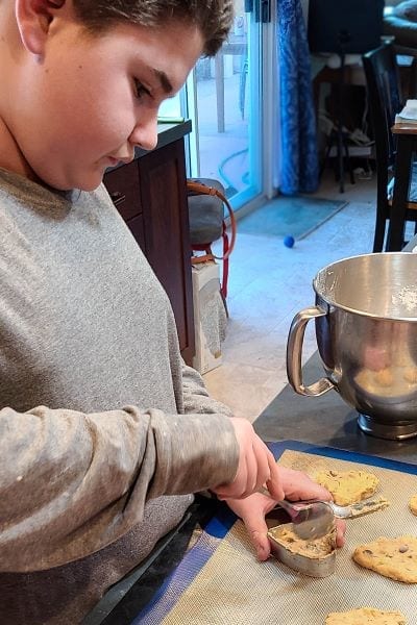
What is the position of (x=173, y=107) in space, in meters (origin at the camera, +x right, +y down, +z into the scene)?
(-0.16, -0.94, 3.33)

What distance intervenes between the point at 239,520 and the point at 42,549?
0.31m

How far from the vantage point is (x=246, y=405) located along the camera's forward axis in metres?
2.32

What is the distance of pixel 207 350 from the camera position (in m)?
2.56

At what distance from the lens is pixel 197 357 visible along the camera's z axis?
2.52 meters

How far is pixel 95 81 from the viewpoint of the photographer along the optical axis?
0.59 meters

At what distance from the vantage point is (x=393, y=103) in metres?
3.15

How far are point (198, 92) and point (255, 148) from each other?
77 centimetres

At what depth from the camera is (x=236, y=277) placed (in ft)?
10.9

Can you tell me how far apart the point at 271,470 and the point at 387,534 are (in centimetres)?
19

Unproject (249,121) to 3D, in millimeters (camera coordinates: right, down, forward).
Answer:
(238, -1104, 4180)

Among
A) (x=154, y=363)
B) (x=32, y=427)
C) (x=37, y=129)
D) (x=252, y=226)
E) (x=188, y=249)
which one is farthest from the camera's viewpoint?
(x=252, y=226)

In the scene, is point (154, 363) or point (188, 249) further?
point (188, 249)

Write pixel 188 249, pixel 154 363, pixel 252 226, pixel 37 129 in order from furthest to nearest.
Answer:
1. pixel 252 226
2. pixel 188 249
3. pixel 154 363
4. pixel 37 129

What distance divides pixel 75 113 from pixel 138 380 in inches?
11.2

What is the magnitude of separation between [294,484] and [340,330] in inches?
7.2

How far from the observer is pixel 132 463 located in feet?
1.80

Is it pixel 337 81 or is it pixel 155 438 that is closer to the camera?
pixel 155 438

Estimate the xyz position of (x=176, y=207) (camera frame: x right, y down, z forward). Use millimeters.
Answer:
(-100, -328, 2268)

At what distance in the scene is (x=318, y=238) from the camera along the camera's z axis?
3.73 m

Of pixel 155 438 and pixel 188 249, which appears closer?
pixel 155 438

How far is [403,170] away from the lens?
254 cm

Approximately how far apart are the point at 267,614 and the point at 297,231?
128 inches
